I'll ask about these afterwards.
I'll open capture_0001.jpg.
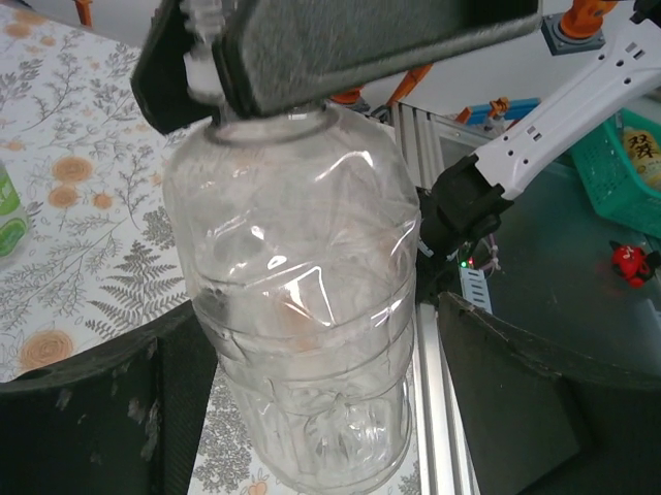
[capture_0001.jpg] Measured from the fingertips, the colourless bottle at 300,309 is 62 mm away.
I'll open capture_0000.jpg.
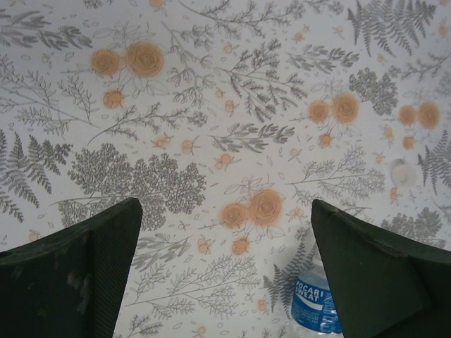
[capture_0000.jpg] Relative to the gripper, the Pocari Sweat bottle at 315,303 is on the right.
